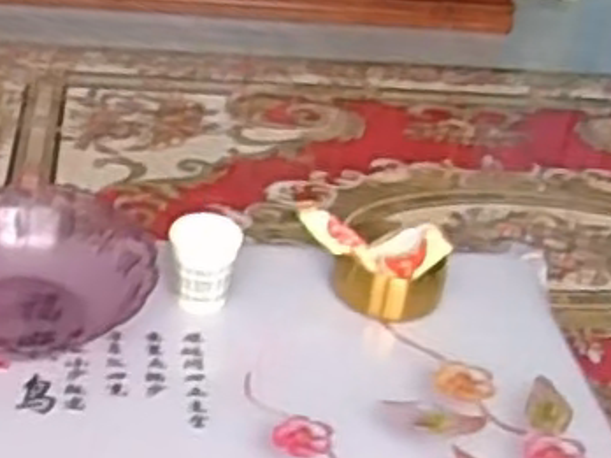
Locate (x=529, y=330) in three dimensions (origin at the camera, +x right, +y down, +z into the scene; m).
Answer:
(0.234, 0.107, 1.125)

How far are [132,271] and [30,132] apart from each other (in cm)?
118.1

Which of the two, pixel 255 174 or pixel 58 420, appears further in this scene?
pixel 255 174

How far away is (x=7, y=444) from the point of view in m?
0.86

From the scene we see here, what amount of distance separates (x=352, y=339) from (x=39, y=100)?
1.37 metres

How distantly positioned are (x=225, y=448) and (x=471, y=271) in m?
0.43

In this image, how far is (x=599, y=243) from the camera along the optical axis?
6.748 feet

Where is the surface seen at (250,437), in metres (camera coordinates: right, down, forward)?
(-0.048, 0.182, 0.902)

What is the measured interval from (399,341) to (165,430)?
27.1cm

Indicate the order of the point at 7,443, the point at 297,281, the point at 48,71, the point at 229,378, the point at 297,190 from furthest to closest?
the point at 48,71 → the point at 297,190 → the point at 297,281 → the point at 229,378 → the point at 7,443

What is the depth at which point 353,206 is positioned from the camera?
6.707ft

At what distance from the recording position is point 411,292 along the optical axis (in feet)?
3.53

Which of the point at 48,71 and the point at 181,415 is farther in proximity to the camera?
the point at 48,71

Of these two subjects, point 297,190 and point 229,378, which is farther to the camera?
point 297,190

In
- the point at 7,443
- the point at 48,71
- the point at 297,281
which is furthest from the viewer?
the point at 48,71

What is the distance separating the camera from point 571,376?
3.505 ft

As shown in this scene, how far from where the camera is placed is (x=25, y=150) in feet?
6.66

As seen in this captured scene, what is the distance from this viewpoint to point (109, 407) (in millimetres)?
905

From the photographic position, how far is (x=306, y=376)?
97.8 centimetres

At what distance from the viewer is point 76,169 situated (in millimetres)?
2023

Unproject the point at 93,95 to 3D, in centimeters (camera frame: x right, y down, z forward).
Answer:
(-46.5, -29.4, 225.5)

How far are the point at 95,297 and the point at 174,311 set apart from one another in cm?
8.0

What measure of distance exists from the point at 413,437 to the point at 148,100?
4.871 ft
